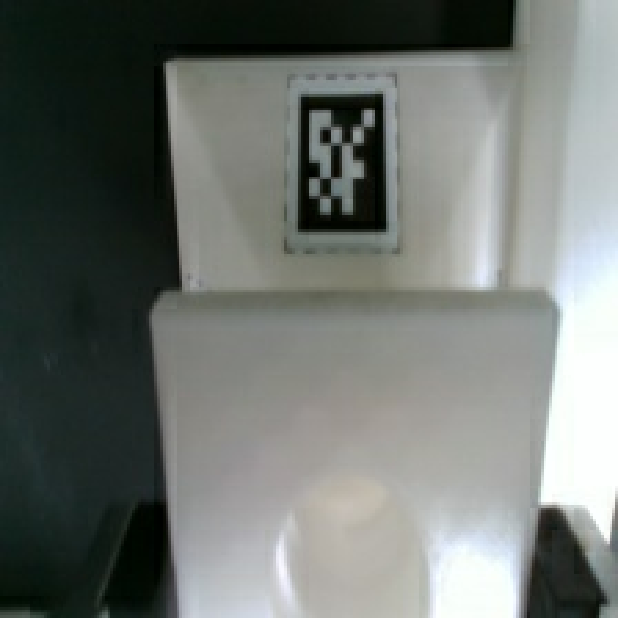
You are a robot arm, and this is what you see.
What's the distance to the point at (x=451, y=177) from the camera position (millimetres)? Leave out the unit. 91
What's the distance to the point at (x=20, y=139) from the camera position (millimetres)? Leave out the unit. 117
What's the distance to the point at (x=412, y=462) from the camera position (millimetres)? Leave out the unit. 69
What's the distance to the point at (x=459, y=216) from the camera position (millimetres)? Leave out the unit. 91
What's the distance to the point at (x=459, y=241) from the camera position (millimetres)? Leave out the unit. 92
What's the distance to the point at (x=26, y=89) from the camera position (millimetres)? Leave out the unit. 114
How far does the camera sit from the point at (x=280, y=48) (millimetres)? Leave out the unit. 106
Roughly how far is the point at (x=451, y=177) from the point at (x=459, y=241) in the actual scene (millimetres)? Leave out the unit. 8
